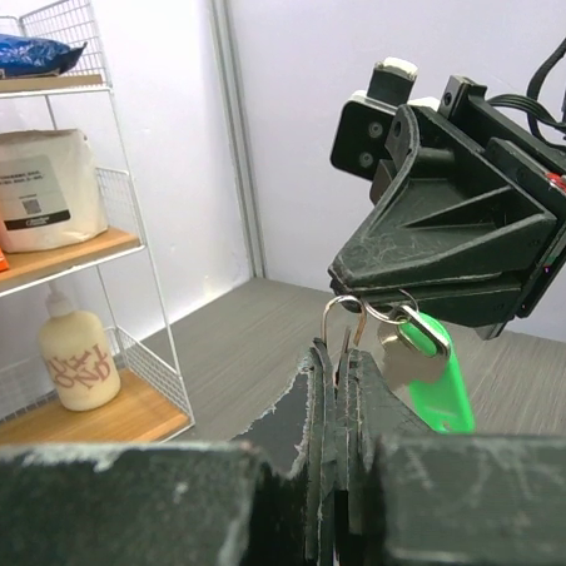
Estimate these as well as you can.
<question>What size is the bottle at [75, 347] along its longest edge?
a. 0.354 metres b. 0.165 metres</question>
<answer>b</answer>
